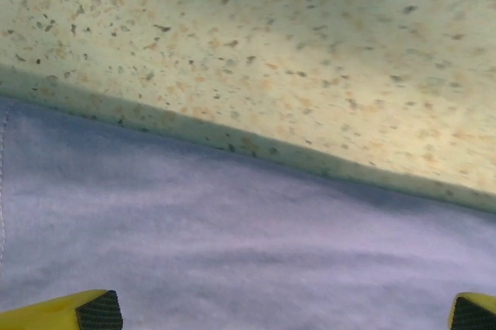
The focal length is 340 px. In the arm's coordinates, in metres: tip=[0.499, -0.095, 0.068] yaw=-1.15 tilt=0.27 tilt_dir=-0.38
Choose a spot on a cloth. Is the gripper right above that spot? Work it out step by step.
Cloth: pixel (263, 276)
Spot straight below the gripper: (257, 230)
Gap right in the picture ≈ 0.003 m
Gap up in the picture ≈ -0.023 m
Picture right, in the arm's axes = (cos(yaw), sin(yaw)) = (cos(-1.15), sin(-1.15)) = (0.408, -0.913)
Picture up, in the arm's axes = (-sin(yaw), cos(yaw)) = (0.913, 0.408)
Move = gap right * picture right + gap up * picture up = 0.003 * (0.408, -0.913) + (-0.023) * (0.913, 0.408) = (-0.020, -0.012) m
Target = tip + move = (0.499, -0.095) + (-0.020, -0.012) = (0.479, -0.107) m
Distance to move = sqrt((-0.020)^2 + (-0.012)^2) = 0.023 m
Lined up (within 0.02 m)? 0.023 >= 0.02, so no
